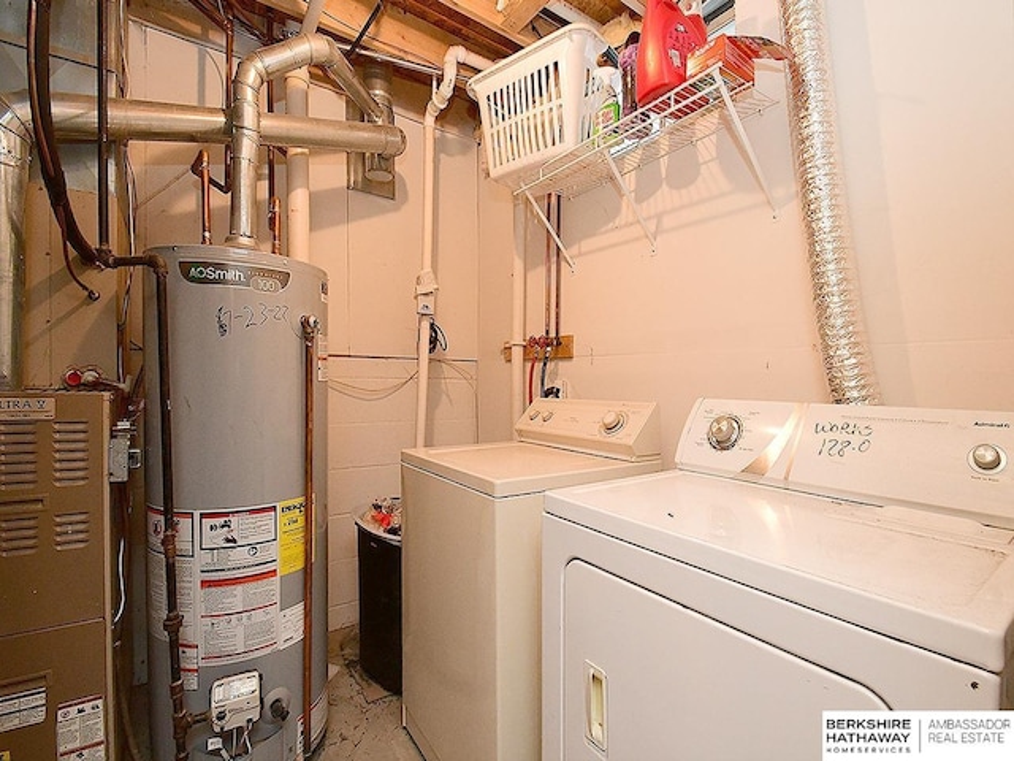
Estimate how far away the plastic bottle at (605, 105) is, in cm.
147.7
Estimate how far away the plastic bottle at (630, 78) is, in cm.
140.3
